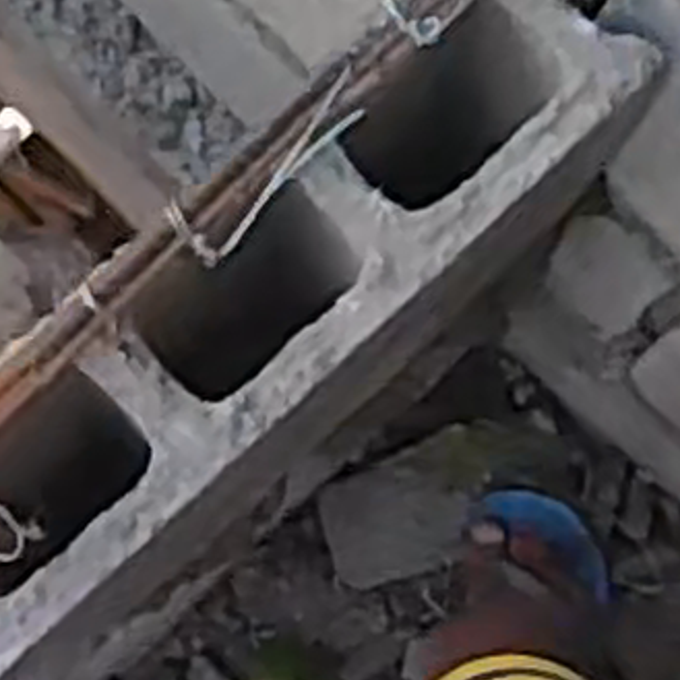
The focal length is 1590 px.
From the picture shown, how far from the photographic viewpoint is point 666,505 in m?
1.187

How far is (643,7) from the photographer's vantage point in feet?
2.306

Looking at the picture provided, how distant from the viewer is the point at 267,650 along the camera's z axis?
1171 millimetres

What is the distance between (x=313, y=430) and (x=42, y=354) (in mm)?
245

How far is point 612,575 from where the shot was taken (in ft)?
3.789

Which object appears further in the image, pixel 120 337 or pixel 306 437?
pixel 306 437

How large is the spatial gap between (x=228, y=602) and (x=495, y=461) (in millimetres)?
224

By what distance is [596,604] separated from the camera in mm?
1155

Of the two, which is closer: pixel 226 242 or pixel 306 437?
pixel 226 242

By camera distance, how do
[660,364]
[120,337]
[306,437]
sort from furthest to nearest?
[660,364], [306,437], [120,337]

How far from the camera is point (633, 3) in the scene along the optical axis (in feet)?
2.322

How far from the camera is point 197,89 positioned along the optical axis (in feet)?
4.321

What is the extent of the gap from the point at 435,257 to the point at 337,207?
0.046m

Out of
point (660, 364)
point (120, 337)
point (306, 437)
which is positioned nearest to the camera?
point (120, 337)

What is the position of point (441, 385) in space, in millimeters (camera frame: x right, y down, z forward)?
(76, 35, 1220)

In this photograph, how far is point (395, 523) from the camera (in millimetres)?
1177

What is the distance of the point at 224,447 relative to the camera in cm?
62.0

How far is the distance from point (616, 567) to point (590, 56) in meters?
0.577

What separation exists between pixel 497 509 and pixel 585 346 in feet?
0.456

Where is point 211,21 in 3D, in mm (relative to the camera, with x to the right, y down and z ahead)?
(-95, -235, 1185)

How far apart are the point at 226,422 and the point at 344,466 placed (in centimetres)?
54.7

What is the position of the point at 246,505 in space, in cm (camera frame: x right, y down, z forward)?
(-4.8, 8.5, 81.4)
